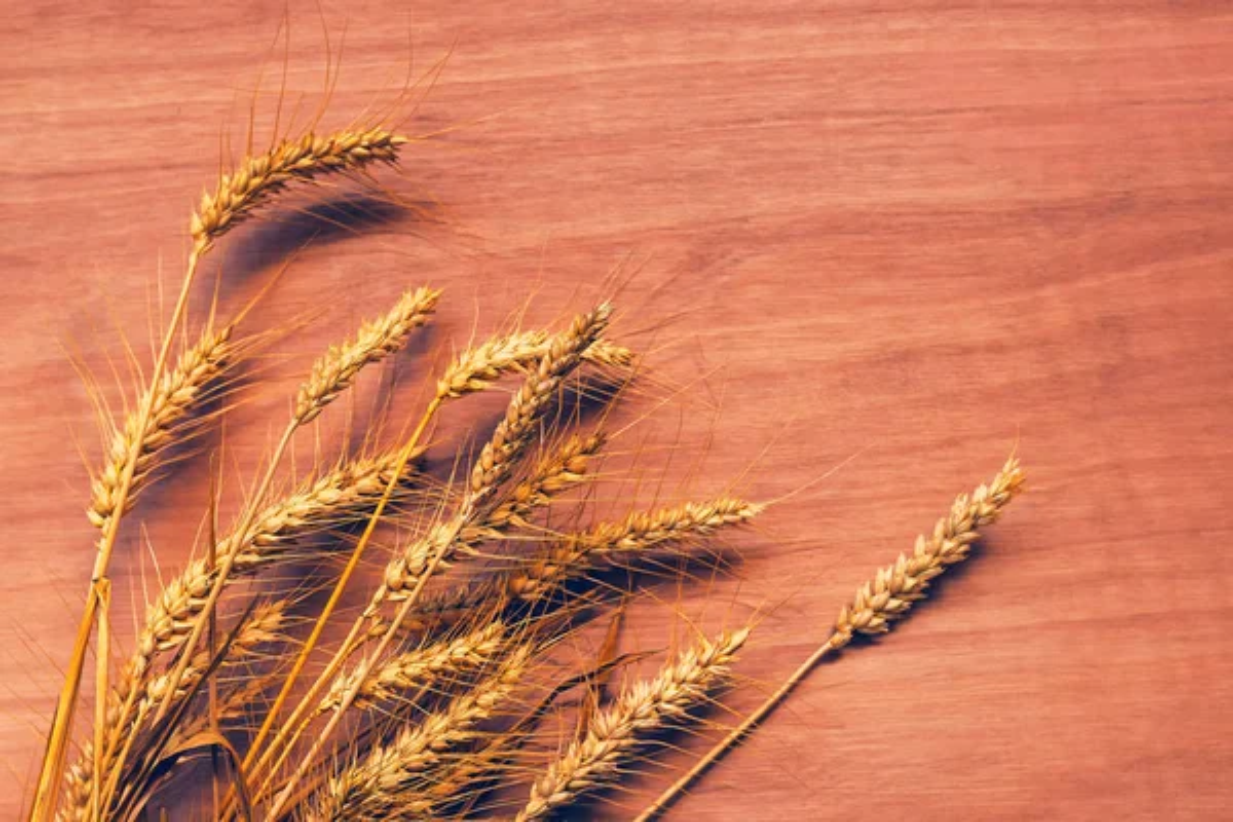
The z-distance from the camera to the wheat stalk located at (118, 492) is 48.8 cm.
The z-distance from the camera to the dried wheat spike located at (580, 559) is 52.1 cm.
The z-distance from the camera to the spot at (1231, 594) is 55.5 cm.
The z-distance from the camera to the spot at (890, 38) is 57.0 cm.
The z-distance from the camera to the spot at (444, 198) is 56.2 cm.
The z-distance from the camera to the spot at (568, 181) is 56.3 cm.
